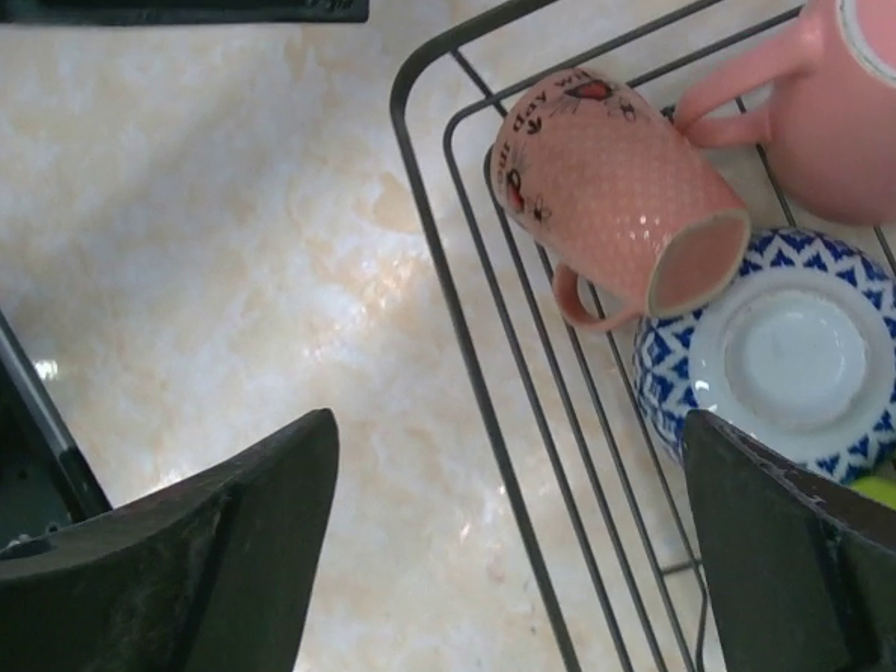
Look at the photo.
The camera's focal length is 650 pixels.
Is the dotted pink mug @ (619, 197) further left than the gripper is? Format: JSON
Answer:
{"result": false}
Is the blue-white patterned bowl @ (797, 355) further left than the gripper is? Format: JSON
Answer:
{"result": false}
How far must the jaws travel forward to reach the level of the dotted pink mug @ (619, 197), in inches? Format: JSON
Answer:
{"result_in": 3.5}
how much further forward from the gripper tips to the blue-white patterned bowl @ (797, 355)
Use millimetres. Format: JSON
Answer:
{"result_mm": 57}
